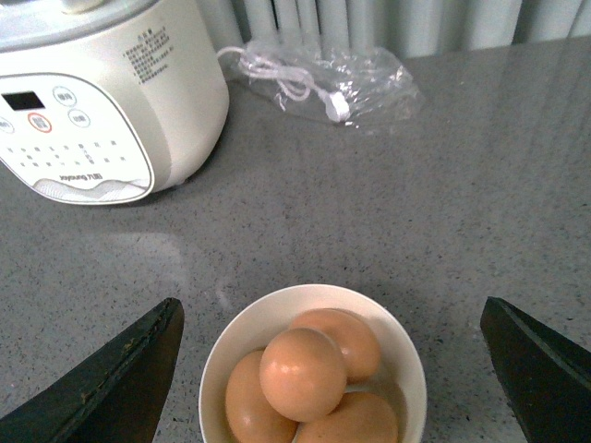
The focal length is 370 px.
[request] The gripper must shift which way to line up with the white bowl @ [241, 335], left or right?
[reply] left
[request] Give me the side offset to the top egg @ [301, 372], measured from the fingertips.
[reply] 0.6 centimeters left
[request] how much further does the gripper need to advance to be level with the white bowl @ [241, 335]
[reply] 8.1 centimeters
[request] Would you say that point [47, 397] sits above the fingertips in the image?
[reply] no
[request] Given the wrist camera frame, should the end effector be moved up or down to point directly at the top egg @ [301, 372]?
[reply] down
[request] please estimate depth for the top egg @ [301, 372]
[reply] 16.0 centimeters
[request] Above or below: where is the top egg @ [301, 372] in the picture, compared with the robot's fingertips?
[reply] below
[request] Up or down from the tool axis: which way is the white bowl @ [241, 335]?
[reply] down
